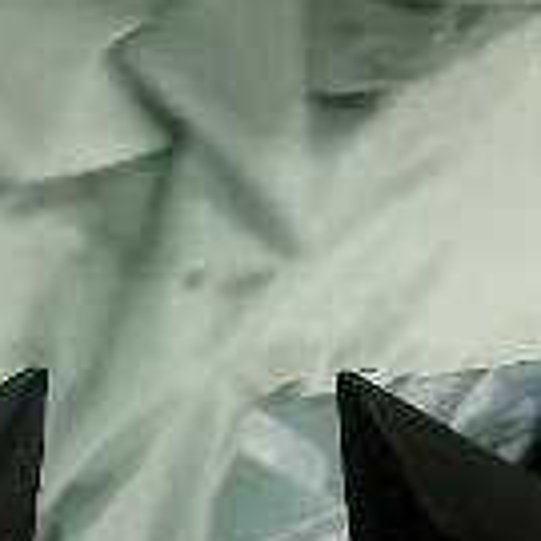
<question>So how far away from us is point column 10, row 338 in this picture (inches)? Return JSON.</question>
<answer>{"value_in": 10.7}</answer>
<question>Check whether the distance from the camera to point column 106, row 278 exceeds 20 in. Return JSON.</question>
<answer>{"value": false}</answer>
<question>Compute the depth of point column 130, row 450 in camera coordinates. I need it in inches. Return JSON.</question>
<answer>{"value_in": 13.8}</answer>
